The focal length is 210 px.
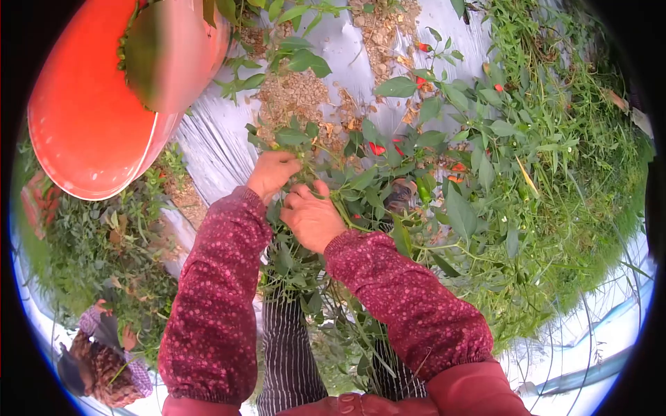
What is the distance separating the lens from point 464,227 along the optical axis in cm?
24.9

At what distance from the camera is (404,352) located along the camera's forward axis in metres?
0.220

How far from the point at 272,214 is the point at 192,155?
0.381m

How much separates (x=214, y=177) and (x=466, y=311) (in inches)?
25.13

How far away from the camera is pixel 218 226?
246 mm

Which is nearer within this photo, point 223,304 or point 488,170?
point 223,304

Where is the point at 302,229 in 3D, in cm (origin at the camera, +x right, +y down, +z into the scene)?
(-5.3, 3.1, 33.3)

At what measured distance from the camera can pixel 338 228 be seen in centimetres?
34.0

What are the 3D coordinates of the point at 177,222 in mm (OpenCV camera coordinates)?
(-645, 51, 695)

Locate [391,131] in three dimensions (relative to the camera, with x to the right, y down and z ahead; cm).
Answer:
(13.2, -18.7, 47.5)

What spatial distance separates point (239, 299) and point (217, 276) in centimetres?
3.6

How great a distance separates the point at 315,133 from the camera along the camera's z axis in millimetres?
436

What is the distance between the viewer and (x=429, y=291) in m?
0.218

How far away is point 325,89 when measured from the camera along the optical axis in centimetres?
43.6

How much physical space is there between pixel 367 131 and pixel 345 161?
0.170 meters

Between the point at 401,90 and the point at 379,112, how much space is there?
134mm

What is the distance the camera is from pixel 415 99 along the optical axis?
0.421 metres

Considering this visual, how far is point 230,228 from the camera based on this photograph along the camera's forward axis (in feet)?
0.785

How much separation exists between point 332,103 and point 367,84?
0.311 ft

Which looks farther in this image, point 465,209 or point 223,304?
point 465,209
